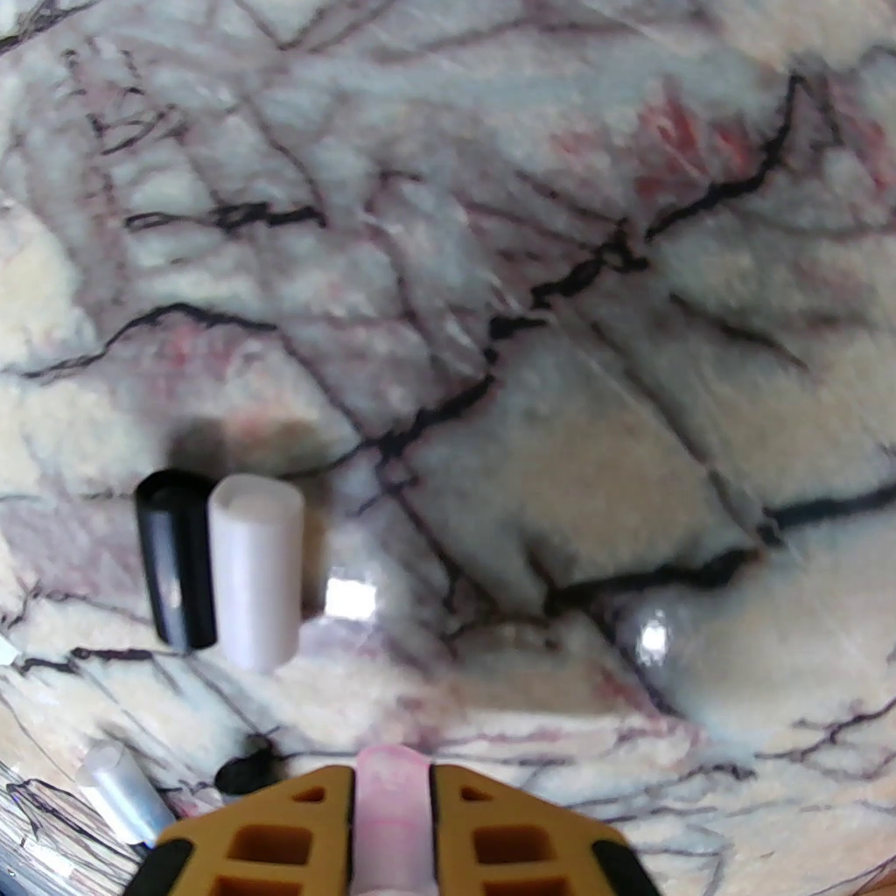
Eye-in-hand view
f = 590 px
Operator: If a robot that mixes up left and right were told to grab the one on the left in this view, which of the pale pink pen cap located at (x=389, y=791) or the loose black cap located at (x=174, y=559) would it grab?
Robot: The pale pink pen cap.
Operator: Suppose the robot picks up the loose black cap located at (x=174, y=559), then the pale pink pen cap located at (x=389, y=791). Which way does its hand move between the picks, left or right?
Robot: Right.
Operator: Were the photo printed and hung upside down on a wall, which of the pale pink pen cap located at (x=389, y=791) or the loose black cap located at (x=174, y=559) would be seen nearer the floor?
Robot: The loose black cap.
